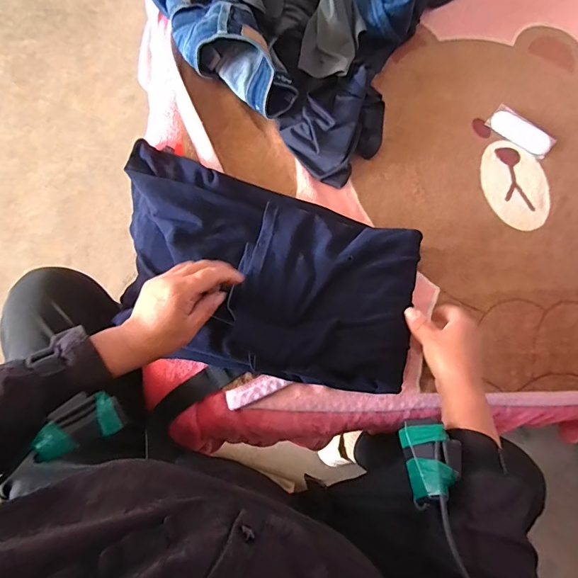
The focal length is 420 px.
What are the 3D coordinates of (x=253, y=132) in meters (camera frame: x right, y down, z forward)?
(-0.050, -0.225, 0.600)

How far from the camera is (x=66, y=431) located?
0.349 meters

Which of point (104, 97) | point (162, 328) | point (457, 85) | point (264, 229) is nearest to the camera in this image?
point (162, 328)

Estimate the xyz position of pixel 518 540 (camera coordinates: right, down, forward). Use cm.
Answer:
(18.4, 20.2, 33.5)

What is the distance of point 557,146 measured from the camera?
0.632m

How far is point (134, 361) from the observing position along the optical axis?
39.0cm

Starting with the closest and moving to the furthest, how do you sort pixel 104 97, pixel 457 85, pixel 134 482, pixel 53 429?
pixel 134 482
pixel 53 429
pixel 457 85
pixel 104 97

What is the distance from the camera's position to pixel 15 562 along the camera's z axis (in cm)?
19.3

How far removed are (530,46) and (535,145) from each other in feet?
0.588

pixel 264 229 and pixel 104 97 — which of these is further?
pixel 104 97

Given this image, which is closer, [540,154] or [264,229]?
[264,229]

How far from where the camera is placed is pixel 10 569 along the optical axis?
0.623ft

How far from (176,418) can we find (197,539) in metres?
0.315

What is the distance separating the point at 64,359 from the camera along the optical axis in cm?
36.5

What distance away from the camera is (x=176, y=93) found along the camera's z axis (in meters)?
0.602

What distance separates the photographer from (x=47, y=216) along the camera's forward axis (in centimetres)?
96.4

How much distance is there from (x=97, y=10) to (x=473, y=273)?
1.187 metres

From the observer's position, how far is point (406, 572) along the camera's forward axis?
0.388 meters

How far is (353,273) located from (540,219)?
313mm

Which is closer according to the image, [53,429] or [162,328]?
[53,429]

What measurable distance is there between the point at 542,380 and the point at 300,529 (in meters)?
0.437

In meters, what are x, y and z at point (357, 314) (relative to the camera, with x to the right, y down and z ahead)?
(0.075, 0.029, 0.460)

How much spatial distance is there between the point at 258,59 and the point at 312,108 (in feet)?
0.318
